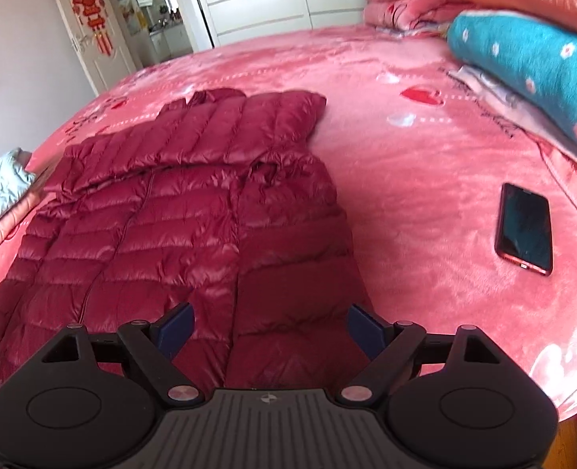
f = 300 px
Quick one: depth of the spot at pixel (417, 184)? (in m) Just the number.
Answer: 0.307
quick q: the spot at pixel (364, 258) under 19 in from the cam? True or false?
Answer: true
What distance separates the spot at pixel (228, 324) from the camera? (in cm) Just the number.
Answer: 20.3
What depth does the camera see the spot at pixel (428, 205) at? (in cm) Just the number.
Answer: 28.1
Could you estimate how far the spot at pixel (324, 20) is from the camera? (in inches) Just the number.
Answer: 70.3
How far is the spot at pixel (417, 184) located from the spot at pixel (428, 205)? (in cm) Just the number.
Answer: 3.7
